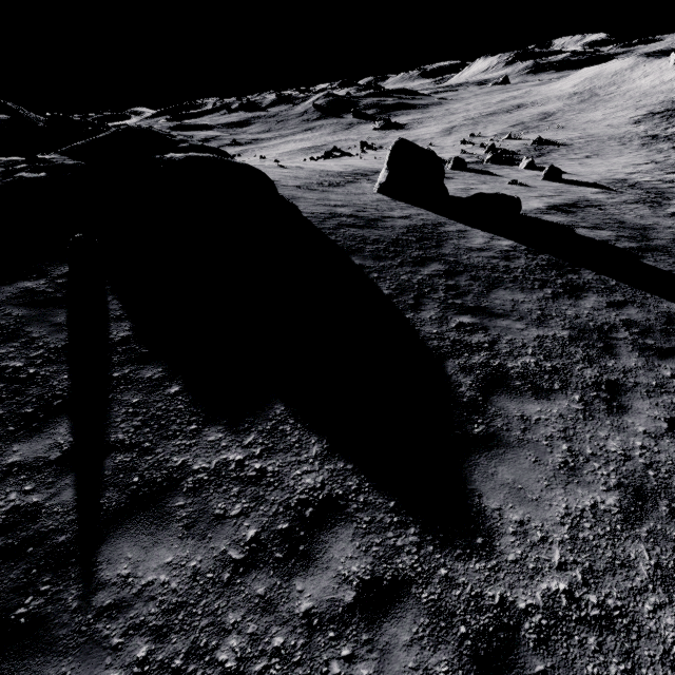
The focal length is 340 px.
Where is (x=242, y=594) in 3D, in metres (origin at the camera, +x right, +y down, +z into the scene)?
(-1.01, 2.71, 3.56)

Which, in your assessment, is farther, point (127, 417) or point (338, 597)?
point (127, 417)

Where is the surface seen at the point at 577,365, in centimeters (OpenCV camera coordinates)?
(483, 56, 680)

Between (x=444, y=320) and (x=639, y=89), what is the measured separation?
104371 mm

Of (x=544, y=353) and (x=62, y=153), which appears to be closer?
(x=544, y=353)

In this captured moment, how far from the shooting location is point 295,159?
194 ft

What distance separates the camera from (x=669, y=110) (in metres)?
54.5

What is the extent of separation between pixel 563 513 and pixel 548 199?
20.2m

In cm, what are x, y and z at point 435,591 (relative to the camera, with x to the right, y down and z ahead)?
(107, 279, 371)

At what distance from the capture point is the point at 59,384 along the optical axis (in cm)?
543

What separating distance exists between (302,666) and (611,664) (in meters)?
3.00

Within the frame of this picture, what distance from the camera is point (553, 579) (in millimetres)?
3834

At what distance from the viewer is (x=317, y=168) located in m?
24.9

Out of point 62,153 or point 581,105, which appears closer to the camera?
point 62,153

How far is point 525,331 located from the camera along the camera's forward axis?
7664 mm

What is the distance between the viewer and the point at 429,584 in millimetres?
3756

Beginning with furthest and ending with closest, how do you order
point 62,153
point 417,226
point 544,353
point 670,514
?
point 62,153 → point 417,226 → point 544,353 → point 670,514

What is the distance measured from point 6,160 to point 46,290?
10.3 metres

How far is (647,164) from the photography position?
32.9 meters

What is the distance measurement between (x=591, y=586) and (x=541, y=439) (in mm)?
1998

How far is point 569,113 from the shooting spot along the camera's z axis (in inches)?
2616

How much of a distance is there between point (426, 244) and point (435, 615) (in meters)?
10.2

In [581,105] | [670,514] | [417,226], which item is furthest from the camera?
[581,105]
